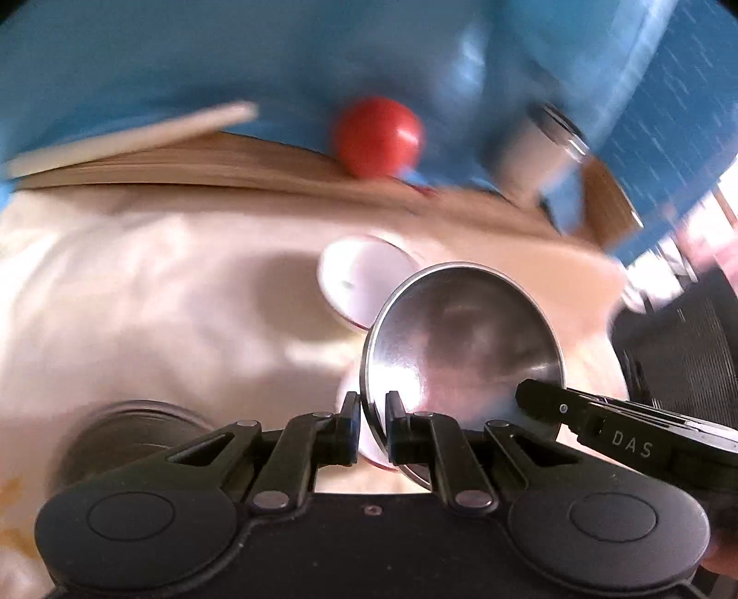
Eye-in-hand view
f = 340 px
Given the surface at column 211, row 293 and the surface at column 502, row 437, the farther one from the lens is the surface at column 211, row 293.
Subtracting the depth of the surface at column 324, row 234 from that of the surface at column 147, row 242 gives -7.0cm.
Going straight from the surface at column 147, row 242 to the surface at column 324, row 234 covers 17.3cm.
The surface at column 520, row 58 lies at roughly 23.9cm from the camera.
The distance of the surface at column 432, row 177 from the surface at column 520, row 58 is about 15.9cm.
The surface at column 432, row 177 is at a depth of 32.3cm.
